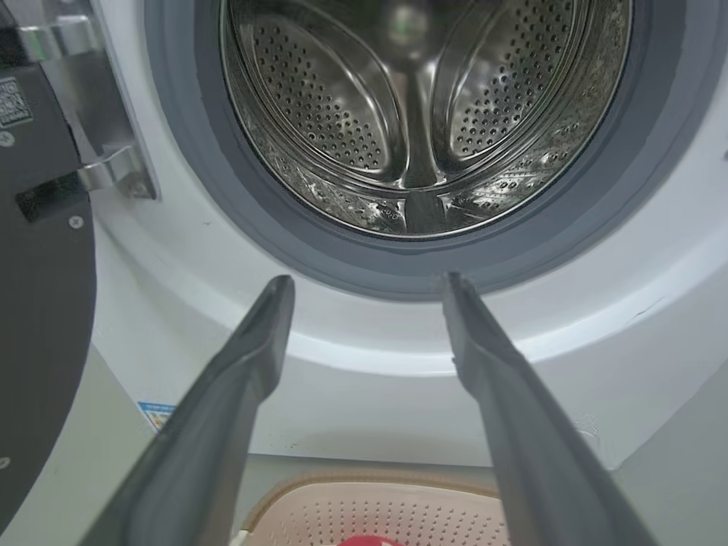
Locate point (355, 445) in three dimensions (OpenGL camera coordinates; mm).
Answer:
(-11, -217, -476)

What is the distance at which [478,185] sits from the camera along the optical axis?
63.6 cm

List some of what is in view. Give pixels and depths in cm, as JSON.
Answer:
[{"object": "grey door seal", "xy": [258, 220], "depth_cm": 29.0}]

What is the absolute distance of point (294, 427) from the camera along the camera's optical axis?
452mm

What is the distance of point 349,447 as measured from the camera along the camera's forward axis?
0.480 meters

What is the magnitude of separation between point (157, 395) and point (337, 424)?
8.01 inches

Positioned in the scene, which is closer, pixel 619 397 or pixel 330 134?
pixel 619 397

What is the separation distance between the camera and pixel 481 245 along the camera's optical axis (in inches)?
13.22

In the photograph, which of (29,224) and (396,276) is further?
(396,276)

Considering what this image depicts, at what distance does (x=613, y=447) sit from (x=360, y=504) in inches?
12.29

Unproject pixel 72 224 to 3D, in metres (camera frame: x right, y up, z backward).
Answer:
(-0.175, 0.029, -0.226)

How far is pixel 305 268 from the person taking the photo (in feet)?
1.037

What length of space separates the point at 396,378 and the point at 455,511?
154 millimetres

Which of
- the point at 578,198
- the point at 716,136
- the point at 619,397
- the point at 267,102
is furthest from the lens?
the point at 267,102

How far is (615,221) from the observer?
26.5 centimetres

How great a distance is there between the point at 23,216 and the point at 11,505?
18.6cm

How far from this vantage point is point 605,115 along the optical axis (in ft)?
0.918

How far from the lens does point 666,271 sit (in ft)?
0.931
